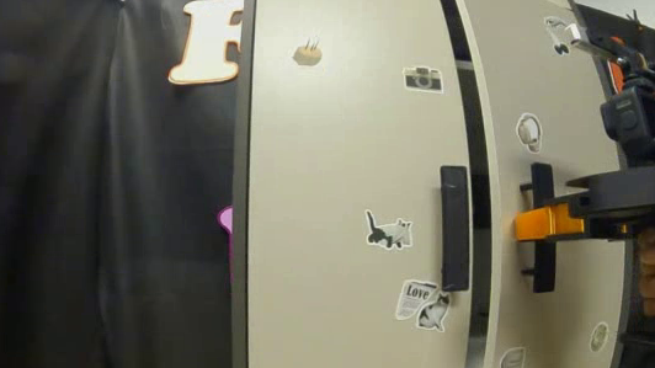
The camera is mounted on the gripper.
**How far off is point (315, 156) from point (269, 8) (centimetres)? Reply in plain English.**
Point (315, 156) lies at a distance from point (269, 8) of about 23.9 cm.

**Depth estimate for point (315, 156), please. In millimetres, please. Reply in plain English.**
The camera sees point (315, 156) at a depth of 423 mm.

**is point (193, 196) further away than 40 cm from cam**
yes

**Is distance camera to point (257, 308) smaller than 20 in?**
yes

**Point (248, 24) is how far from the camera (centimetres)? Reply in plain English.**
From the viewpoint of this photo, point (248, 24) is 45.4 cm away.

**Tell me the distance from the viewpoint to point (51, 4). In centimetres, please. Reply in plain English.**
In this image, the depth of point (51, 4) is roughly 58.0 cm.

